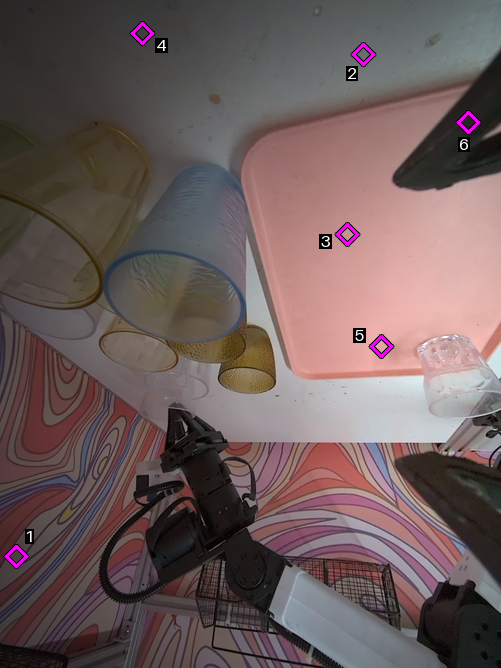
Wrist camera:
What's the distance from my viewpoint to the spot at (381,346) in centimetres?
42.9 cm.
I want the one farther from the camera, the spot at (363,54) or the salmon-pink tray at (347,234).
The salmon-pink tray at (347,234).
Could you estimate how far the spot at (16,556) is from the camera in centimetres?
48.6 cm.
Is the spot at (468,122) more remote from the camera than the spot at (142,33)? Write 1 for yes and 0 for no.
0
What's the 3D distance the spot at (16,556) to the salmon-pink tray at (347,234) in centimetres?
69.4 cm.
